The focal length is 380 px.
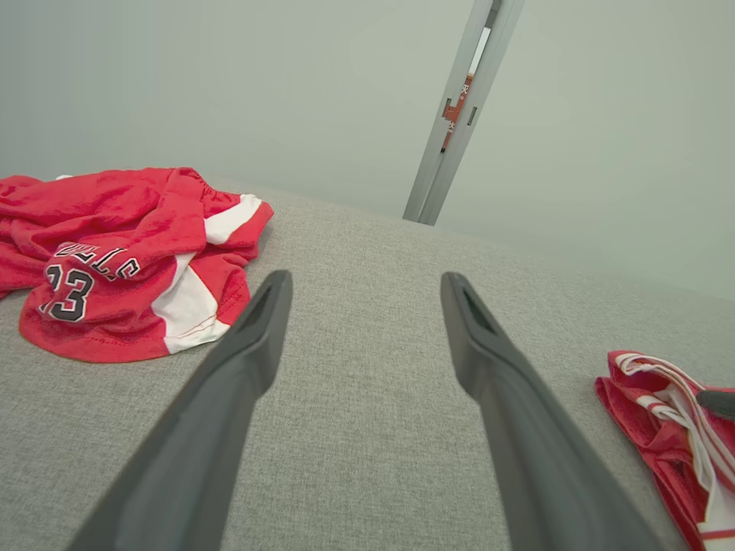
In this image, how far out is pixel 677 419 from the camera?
0.775ft

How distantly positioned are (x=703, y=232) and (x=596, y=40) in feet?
1.74

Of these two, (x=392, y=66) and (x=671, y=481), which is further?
(x=392, y=66)

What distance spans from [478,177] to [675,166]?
409 mm

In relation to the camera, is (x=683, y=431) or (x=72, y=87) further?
(x=72, y=87)

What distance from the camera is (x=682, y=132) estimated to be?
72.8 cm

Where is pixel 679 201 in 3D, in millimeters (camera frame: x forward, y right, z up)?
(811, 677, 161)

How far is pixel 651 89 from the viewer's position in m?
0.69

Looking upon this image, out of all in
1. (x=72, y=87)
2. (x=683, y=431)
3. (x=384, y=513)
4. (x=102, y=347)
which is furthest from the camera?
(x=72, y=87)

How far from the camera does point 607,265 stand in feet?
2.93

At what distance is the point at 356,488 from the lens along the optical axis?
0.19m

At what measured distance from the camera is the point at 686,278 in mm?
926

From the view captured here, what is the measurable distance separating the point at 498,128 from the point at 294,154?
401 mm

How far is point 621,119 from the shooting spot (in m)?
0.71

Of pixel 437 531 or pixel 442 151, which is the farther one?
pixel 442 151

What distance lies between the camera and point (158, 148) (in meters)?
0.72

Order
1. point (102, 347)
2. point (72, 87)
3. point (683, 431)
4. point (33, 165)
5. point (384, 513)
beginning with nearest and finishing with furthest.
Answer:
point (384, 513) < point (102, 347) < point (683, 431) < point (72, 87) < point (33, 165)

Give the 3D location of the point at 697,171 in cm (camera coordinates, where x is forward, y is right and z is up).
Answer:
(77.5, 69.0, 21.9)

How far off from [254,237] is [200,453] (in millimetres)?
255

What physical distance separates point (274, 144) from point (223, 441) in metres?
0.74

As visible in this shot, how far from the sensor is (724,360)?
396 mm

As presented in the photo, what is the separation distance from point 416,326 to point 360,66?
0.55 m

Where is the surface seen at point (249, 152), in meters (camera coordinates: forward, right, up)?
(0.731, -0.237, 0.247)
